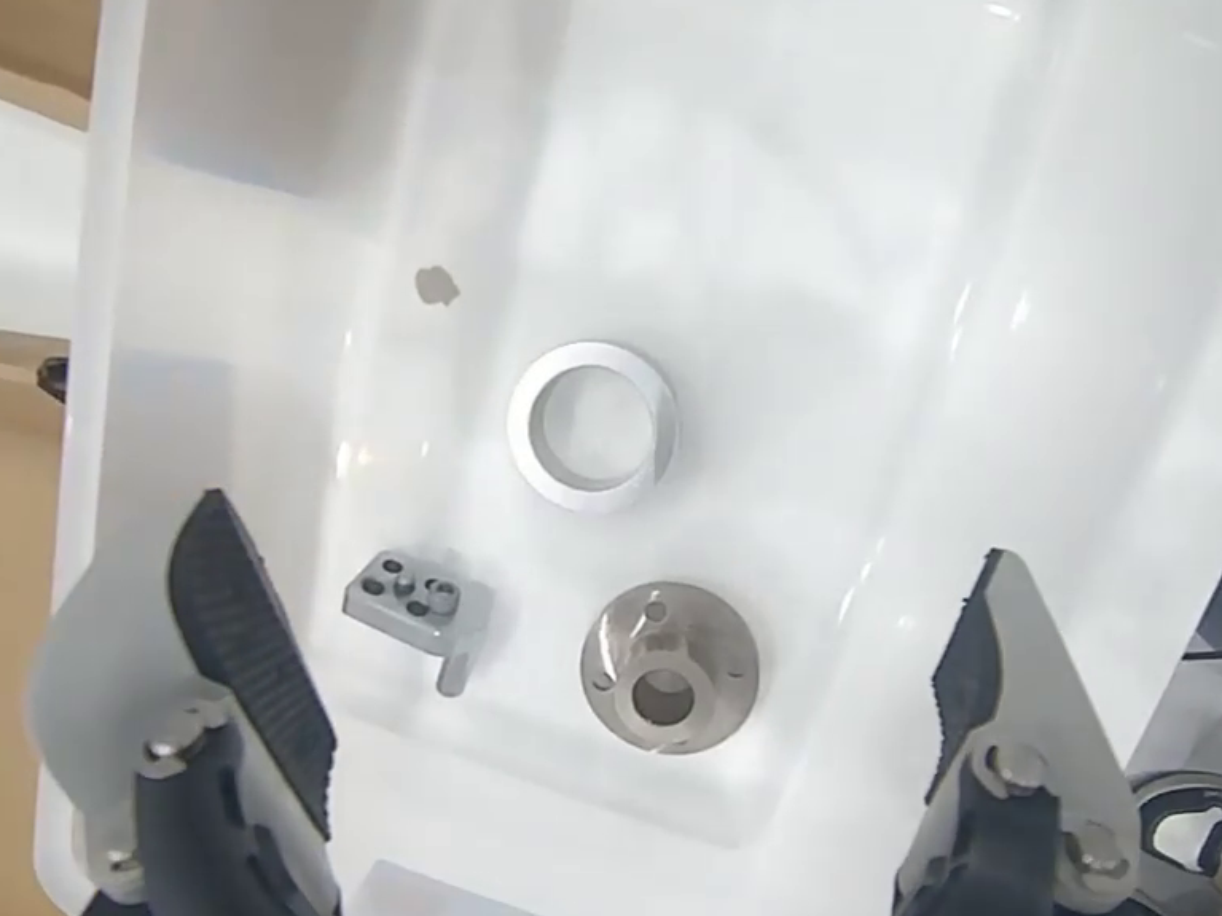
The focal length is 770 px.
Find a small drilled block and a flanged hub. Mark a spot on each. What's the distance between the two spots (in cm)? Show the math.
Small drilled block: pixel (418, 606), depth ≈ 23.6 cm
Flanged hub: pixel (668, 669), depth ≈ 22.7 cm
Gap in the image plane ≈ 7.8 cm
Depth gap = 23.6 − 22.7 = 0.9 cm
Distance = √(gap in the image plane² + depth gap²) = √(7.8² + 0.9²) = 7.9 cm
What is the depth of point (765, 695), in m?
0.243
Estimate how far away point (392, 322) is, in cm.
23.3
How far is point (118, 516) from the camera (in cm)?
16.7
